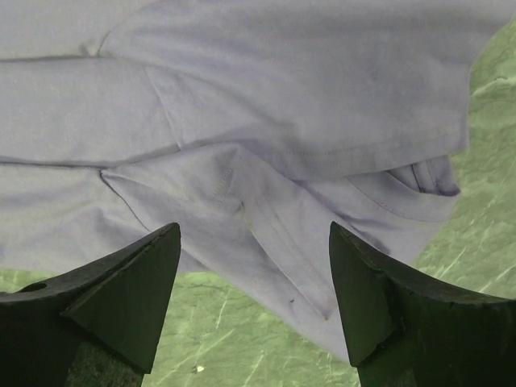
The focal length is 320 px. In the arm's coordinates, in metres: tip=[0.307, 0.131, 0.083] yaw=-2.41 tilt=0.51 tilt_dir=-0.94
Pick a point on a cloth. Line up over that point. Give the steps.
Cloth: pixel (247, 122)
Where the gripper would land: (252, 186)
Error right in the picture ≈ -0.002 m
Error up in the picture ≈ 0.040 m
Picture right, in the arm's axes = (cos(yaw), sin(yaw)) = (cos(-2.41), sin(-2.41)) = (-0.744, -0.668)
Picture up, in the arm's axes = (-sin(yaw), cos(yaw)) = (0.668, -0.744)
Move = error right × picture right + error up × picture up = -0.002 × (-0.744, -0.668) + 0.040 × (0.668, -0.744) = (0.028, -0.028) m
New position = tip + move = (0.307, 0.131) + (0.028, -0.028) = (0.335, 0.103) m
Length of the move = √(0.028² + (-0.028)²) = 0.040 m
Lined up before moving (within 0.02 m)? 0.040 ≥ 0.02, so no
